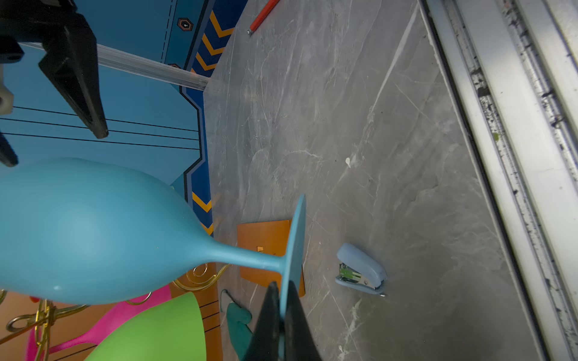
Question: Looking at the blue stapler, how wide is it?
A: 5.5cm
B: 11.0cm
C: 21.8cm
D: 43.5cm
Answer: A

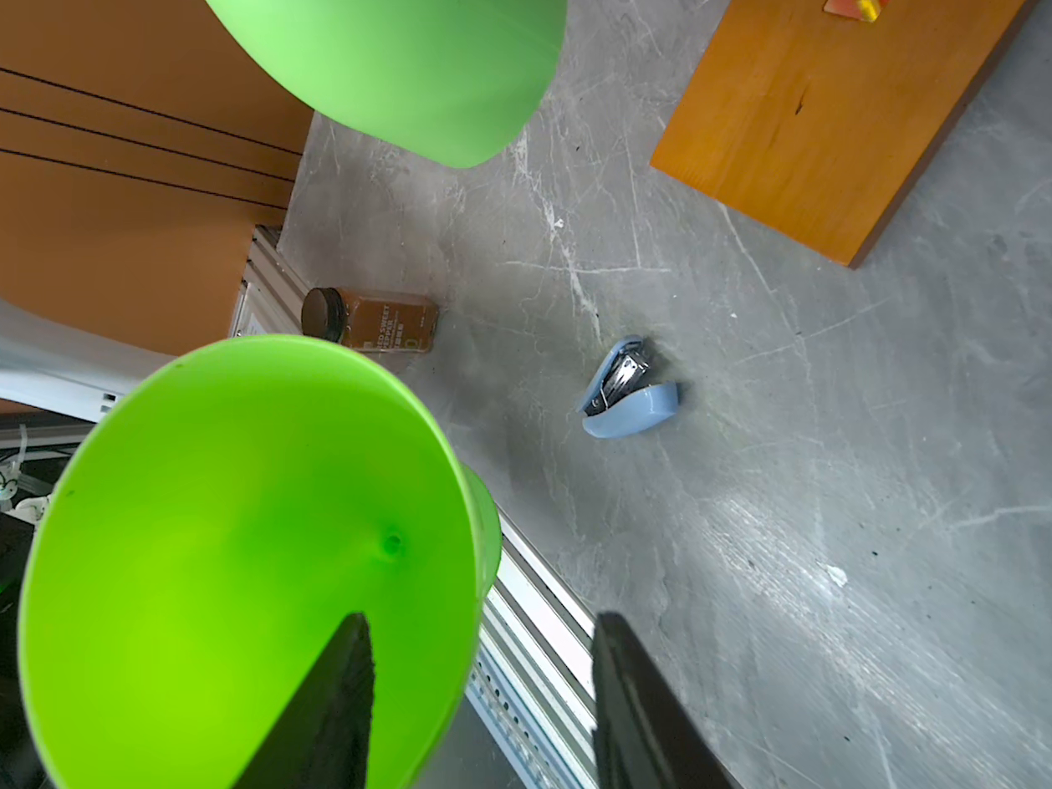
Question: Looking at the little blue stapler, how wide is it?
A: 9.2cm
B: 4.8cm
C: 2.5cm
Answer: B

